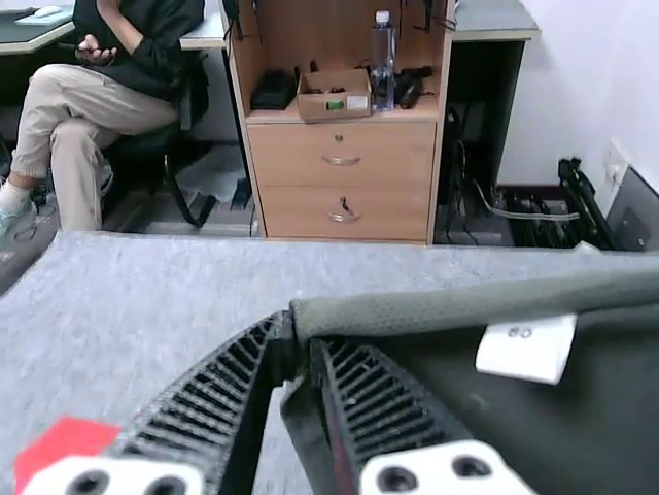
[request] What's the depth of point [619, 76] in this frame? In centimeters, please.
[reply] Its depth is about 129.1 centimeters.
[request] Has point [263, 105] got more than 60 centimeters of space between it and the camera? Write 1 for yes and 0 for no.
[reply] 1
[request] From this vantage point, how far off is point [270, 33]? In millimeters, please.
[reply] 1361 millimeters from the camera.
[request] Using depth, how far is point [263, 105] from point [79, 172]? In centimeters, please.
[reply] 62.0 centimeters
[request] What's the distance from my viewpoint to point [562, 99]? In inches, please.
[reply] Roughly 58.3 inches from the viewpoint.
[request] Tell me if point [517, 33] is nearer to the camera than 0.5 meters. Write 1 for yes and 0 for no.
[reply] 0
